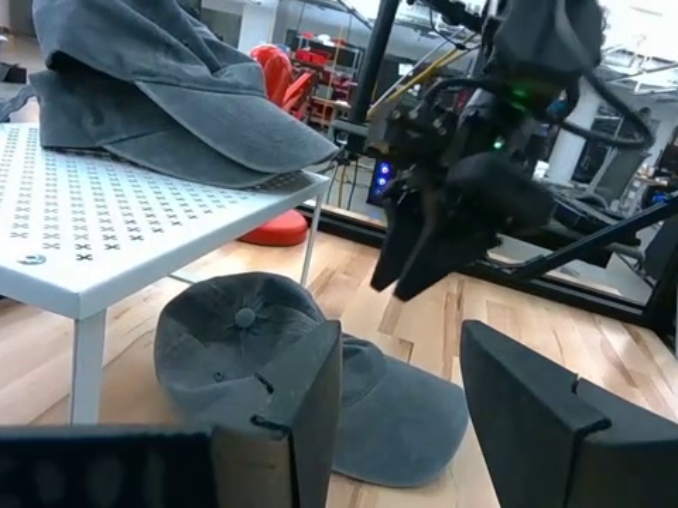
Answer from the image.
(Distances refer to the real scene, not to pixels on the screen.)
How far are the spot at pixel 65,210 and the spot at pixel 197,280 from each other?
Best guess: 302 mm.

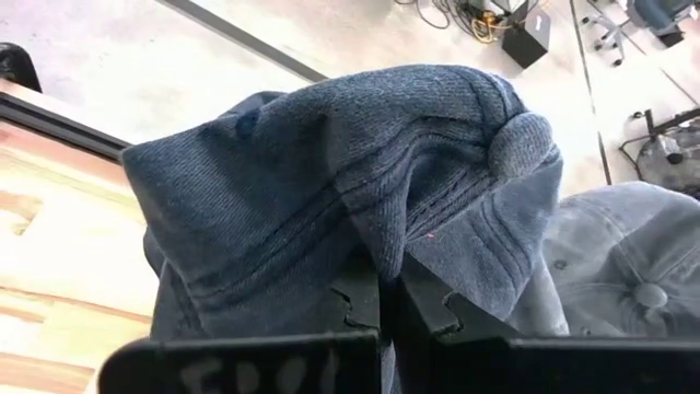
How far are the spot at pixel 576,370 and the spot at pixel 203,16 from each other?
Best guess: 1873 mm.

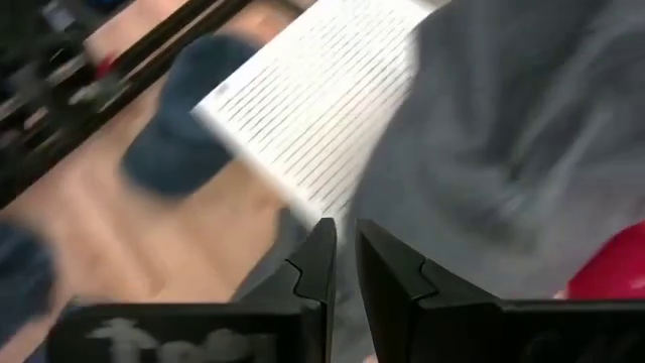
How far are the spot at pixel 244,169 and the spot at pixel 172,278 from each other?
Best guess: 171 mm.

